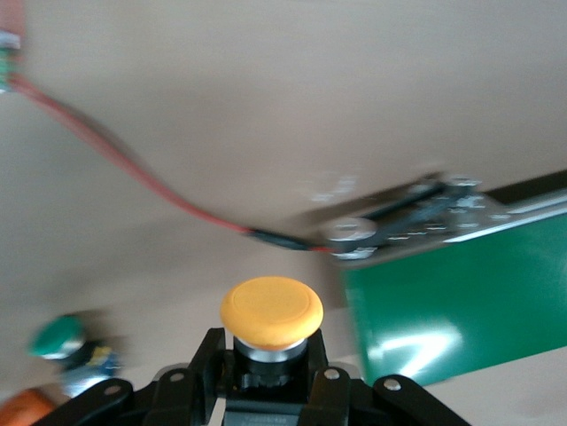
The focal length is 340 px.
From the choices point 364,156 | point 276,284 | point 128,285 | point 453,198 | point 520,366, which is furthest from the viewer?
point 520,366

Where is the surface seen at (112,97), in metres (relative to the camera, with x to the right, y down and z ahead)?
(-0.120, -0.083, 0.236)

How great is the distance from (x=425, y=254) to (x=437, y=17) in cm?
16.8

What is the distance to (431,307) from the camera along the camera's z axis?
0.883ft

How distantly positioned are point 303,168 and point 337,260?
0.08 meters

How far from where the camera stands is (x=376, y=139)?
27.5cm

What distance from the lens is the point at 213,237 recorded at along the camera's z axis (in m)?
0.29

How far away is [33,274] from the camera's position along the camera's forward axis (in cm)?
28.6

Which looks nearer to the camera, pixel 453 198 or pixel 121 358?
pixel 453 198

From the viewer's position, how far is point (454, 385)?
0.43 metres

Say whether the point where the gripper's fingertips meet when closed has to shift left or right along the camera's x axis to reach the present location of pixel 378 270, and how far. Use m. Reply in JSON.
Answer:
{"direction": "right", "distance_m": 0.077}

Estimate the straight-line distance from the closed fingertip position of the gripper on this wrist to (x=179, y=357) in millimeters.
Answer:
224

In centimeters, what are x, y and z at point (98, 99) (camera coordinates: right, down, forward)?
(-12.9, -8.1, 23.5)

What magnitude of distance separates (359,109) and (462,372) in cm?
24.9

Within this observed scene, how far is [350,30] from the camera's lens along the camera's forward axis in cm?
23.8

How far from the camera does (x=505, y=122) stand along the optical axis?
11.15 inches

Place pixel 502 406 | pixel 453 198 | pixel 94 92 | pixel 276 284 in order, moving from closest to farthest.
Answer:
pixel 276 284, pixel 94 92, pixel 453 198, pixel 502 406

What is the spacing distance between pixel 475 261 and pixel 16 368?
0.42 m

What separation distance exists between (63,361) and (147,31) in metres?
0.28

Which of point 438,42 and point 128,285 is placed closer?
point 438,42

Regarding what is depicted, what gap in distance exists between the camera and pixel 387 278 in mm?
250

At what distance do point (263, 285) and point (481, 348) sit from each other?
25.3cm

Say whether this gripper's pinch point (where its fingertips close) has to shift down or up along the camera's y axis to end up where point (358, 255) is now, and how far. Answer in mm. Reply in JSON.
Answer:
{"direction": "up", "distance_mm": 35}

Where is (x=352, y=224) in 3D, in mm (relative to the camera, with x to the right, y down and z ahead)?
(47, 6, 244)

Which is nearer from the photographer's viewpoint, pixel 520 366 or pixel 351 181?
pixel 351 181

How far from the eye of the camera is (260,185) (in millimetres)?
279

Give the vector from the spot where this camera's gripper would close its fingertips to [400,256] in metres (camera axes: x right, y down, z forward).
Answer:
(0.091, -0.034, 0.078)
